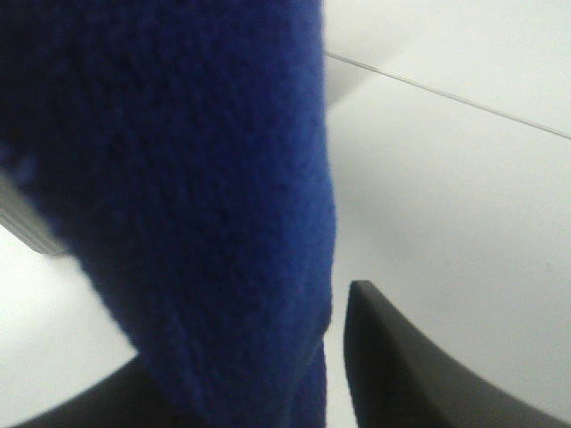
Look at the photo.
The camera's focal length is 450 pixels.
further back: the spot at pixel 508,177 or the spot at pixel 451,382	the spot at pixel 508,177
camera range to the spot at pixel 563,69	42.6 cm
nearer to lens (the spot at pixel 467,188 / the spot at pixel 149,414)	the spot at pixel 149,414
foreground pick, the spot at pixel 559,18 vs the spot at pixel 500,355	the spot at pixel 500,355
distance from the spot at pixel 559,18 to the spot at pixel 500,355	38.9 cm
3D dist the spot at pixel 467,188 to the spot at pixel 149,414	34.6 cm
